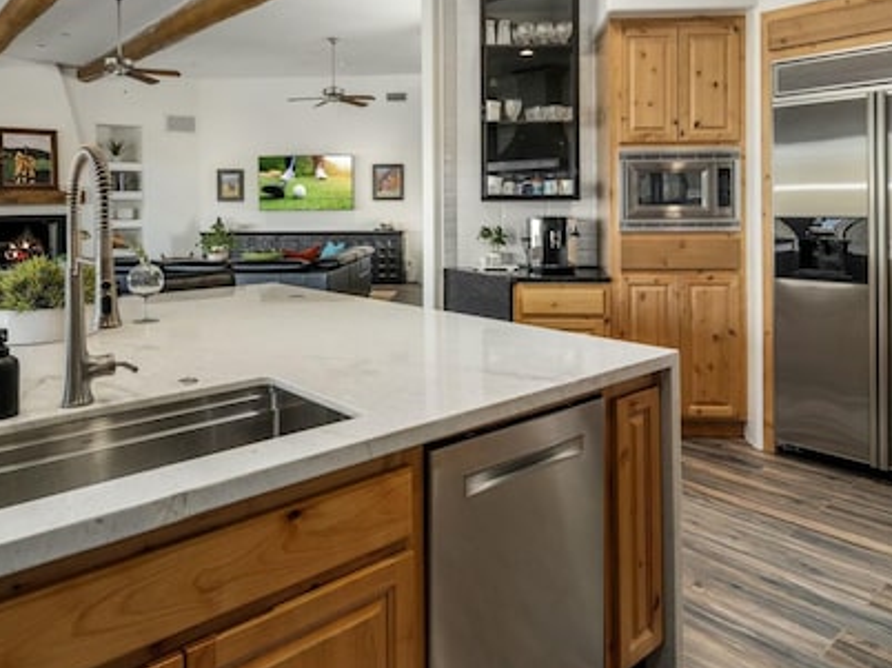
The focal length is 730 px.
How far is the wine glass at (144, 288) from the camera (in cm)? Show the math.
Edge pixels: (146, 259), (146, 324)
Physical size ≈ 20.7 cm
Apparent size = 324 − 259 = 65 px
Depth = focal length × physical size ÷ apparent size = 730 × 20.7 ÷ 65 = 232.5 cm
